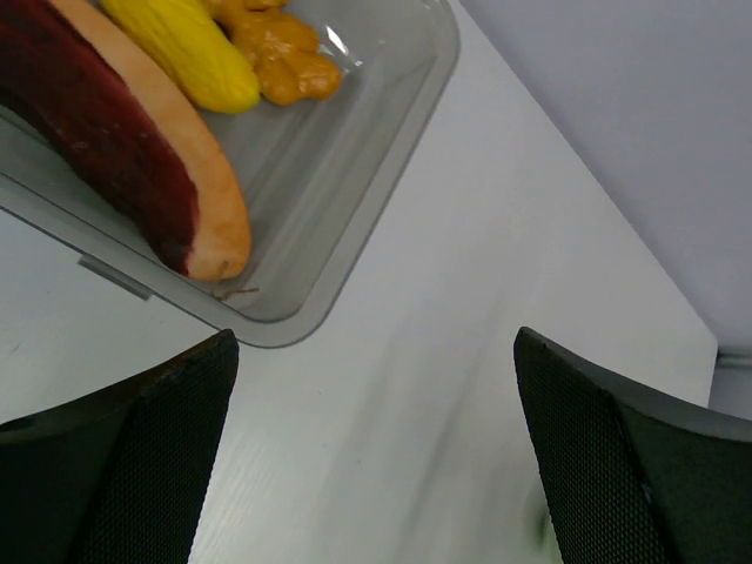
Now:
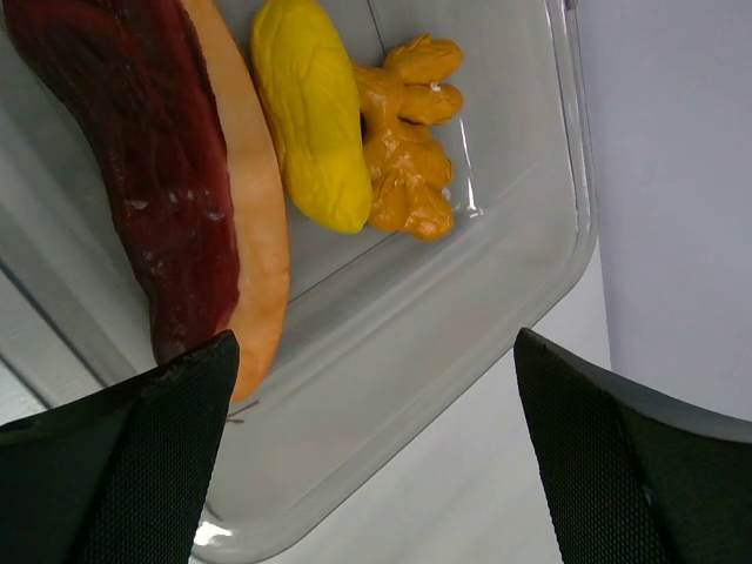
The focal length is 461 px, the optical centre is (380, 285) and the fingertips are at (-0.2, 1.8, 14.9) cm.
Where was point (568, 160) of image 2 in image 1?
out of view
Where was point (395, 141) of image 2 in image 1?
[254, 27]
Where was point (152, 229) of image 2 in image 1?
[103, 160]
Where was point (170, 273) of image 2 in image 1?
[134, 187]
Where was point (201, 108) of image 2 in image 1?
[85, 56]
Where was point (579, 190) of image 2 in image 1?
out of view
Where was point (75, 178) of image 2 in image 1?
[23, 146]
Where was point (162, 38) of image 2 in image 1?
[30, 17]
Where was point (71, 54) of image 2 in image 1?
out of view
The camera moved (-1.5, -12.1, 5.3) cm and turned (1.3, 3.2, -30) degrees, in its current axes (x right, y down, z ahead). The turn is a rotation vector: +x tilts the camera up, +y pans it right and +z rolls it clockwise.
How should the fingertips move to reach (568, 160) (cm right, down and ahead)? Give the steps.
Same point in image 1: out of view, so can't triangulate
Depth by eye ~ 31.4 cm
Right of the camera = (x - centre x) * depth / focal length = (568 - 380) * 31.4 / 461 = 12.8 cm
Down from the camera = (y - centre y) * depth / focal length = (160 - 285) * 31.4 / 461 = -8.5 cm
From the fingertips = (right, down, depth) - fingertips = (12.8, -8.5, 31.4) - (-0.2, 1.8, 14.9) = (13.0, -10.3, 16.5) cm
Would closing now pinch that exact spot? no
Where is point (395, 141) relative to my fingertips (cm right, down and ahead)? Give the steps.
Same point in image 1: (254, 27)
Lens distortion: small
Without the rotation = (254, 27) rotated by (-1.3, -3.2, 30) degrees = (373, 3)
Disparity in y = 3 - 141 = -138 px
Pixels from centre = 3 - 285 = -282 px
Depth = (focal length * move down - pixels from centre * move ahead) / disparity = (461 * (-12.1) - (-282) * 5.3) / (-138) = (-5578.1 - (-1494.6)) / (-138) = -4083.5 / (-138) = 29.6 cm
Right of the camera = (x - centre x) * depth / focal length = (395 - 380) * 29.6 / 461 = 1.0 cm
Down from the camera = (y - centre y) * depth / focal length = (141 - 285) * 29.6 / 461 = -9.2 cm
From the fingertips = (right, down, depth) - fingertips = (1.0, -9.2, 29.6) - (-0.2, 1.8, 14.9) = (1.2, -11.0, 14.7) cm
Would closing now pinch that exact spot? no
